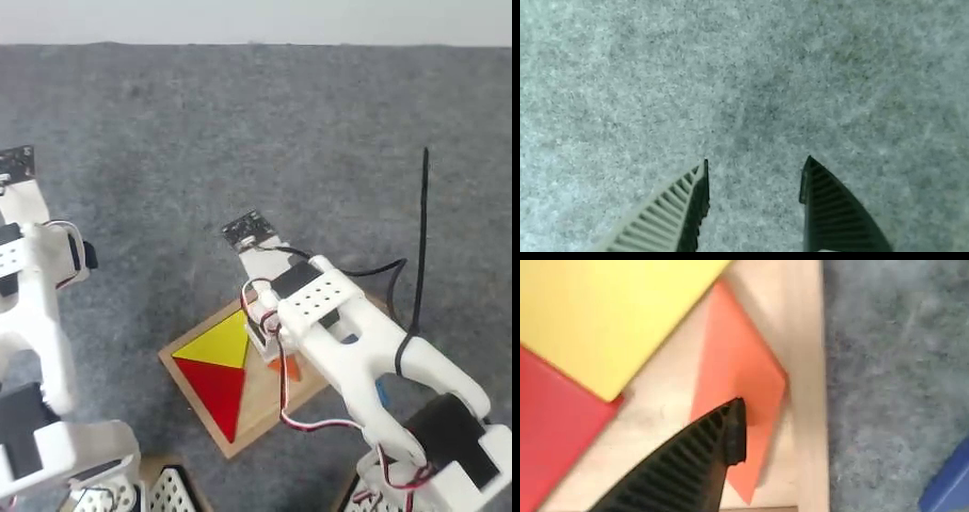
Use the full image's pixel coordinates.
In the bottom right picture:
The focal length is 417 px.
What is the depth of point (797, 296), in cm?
11.7
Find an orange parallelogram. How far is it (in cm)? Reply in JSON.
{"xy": [740, 369], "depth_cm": 12.7}
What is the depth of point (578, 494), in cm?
15.7
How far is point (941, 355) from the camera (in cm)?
13.0
